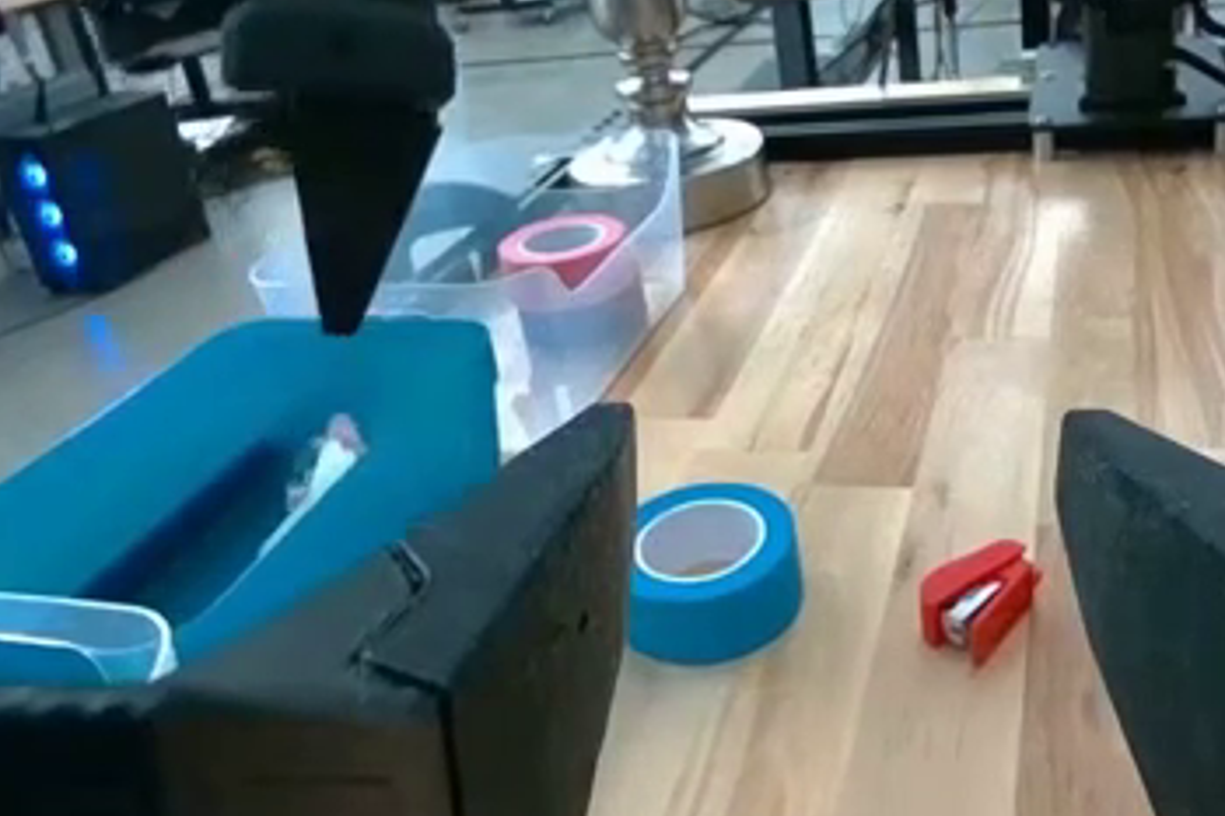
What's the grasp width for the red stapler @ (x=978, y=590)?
2.7 centimetres.
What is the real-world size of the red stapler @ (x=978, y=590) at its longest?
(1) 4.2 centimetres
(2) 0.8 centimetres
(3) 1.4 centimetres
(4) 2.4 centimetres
(1)
